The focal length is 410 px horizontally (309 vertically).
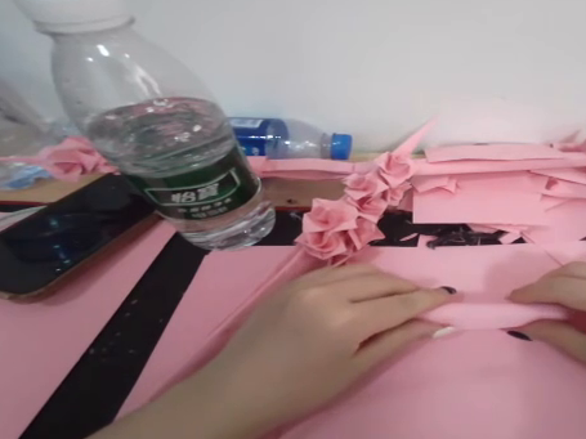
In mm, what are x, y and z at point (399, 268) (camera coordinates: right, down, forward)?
(77, 50, 304)

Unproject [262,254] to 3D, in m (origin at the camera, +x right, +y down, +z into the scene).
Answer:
(-0.018, 0.033, 0.349)

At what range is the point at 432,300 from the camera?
24.0 cm

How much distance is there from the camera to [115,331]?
330 millimetres

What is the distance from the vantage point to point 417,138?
32.0 cm

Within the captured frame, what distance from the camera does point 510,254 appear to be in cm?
28.5

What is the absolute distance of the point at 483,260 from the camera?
0.948 ft

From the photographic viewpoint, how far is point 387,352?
0.784 ft

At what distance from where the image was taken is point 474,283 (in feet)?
0.916

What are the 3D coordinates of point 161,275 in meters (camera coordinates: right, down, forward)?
(-0.082, 0.048, 0.351)

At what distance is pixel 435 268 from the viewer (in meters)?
0.296

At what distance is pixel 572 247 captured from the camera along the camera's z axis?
27.1 centimetres
